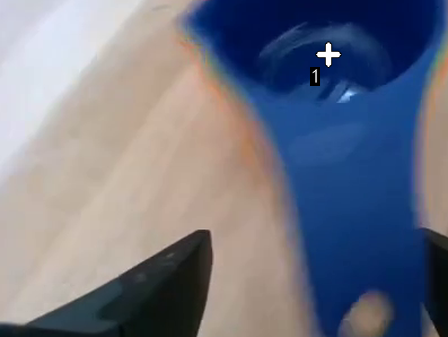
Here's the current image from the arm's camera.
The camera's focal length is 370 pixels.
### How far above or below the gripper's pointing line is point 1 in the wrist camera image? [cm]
up: 5.4

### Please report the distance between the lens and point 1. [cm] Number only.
15.3

